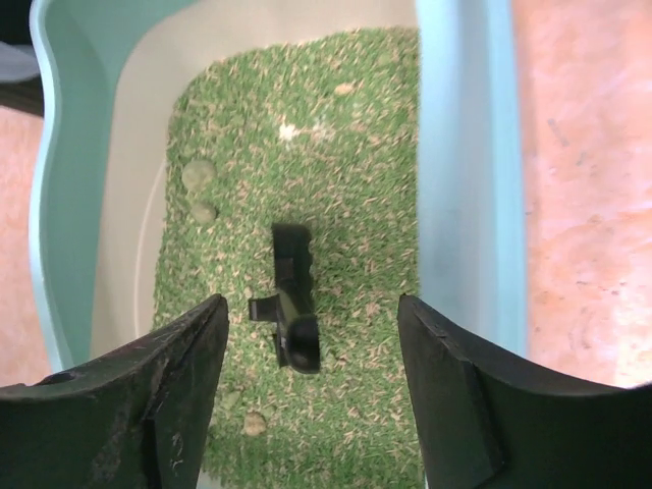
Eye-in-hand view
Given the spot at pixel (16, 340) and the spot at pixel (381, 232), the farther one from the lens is the spot at pixel (16, 340).
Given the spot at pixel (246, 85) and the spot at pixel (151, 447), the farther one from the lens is the spot at pixel (246, 85).
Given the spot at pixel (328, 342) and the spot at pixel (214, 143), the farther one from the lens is the spot at pixel (214, 143).
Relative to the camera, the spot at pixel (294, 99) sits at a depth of 36.5 centimetres.
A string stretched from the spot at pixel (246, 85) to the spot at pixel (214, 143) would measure 6.3 centimetres.
